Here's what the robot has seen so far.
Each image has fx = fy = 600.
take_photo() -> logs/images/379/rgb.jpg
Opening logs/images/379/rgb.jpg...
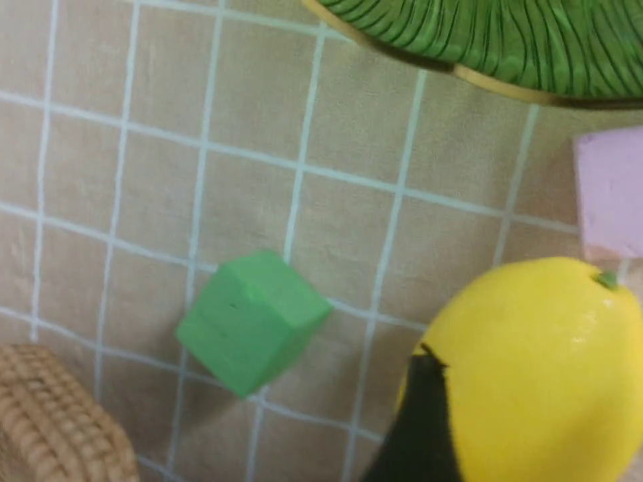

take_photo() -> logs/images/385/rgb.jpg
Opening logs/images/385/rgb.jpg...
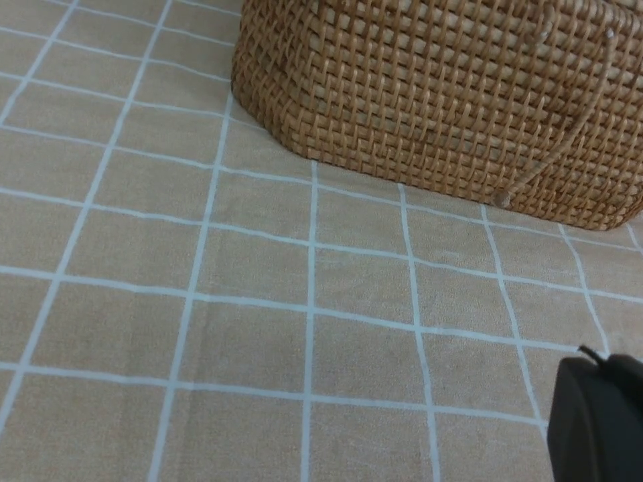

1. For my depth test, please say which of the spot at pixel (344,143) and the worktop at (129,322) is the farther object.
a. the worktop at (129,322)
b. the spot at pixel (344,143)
b
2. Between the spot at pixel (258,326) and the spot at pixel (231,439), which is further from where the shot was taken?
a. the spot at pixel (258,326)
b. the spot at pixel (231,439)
a
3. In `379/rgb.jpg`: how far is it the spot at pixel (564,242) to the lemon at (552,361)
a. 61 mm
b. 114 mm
a
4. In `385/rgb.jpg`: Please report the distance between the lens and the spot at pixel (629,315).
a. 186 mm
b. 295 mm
b
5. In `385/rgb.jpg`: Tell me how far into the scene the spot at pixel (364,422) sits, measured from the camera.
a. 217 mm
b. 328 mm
a
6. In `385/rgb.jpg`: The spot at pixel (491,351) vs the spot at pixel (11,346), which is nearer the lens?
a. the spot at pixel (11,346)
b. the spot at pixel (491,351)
a
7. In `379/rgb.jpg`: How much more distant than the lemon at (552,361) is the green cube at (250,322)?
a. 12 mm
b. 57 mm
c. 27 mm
b
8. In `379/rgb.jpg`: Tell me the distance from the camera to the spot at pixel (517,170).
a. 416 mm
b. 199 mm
b
